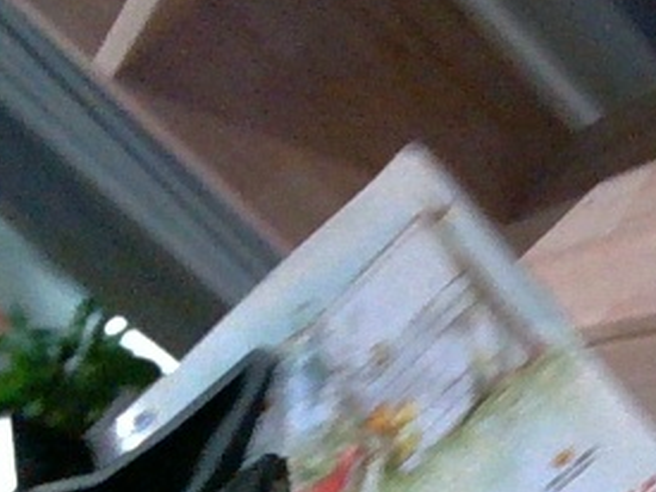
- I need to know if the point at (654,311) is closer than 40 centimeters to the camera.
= no
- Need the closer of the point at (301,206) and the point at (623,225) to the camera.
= point at (623,225)
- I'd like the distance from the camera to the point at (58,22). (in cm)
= 77.7
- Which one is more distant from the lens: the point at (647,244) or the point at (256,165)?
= point at (256,165)
